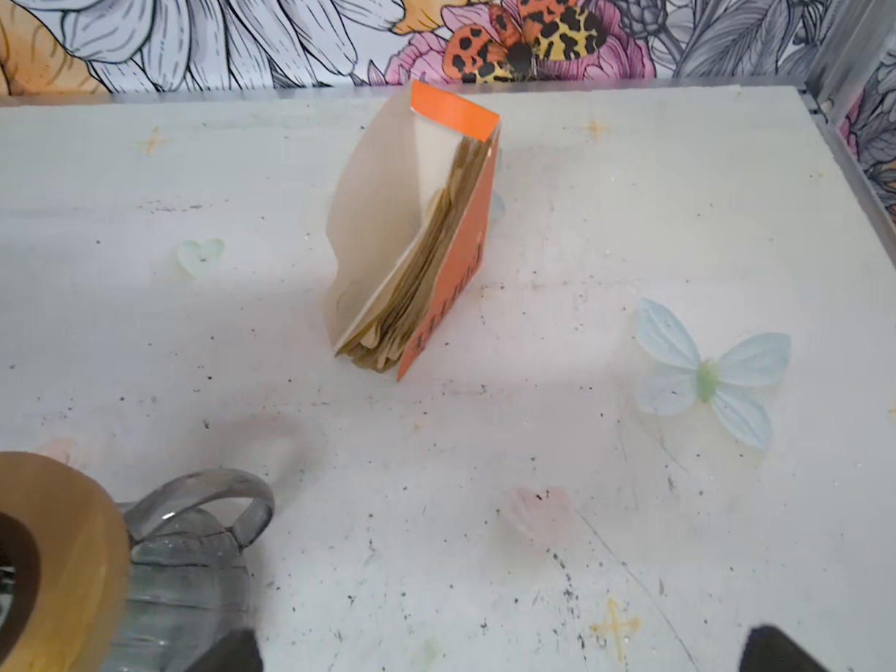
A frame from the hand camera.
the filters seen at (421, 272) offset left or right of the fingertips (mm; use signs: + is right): -41
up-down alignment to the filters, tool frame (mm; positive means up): +11
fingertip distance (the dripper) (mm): 154
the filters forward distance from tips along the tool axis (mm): 203
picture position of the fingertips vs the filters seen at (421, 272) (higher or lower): lower
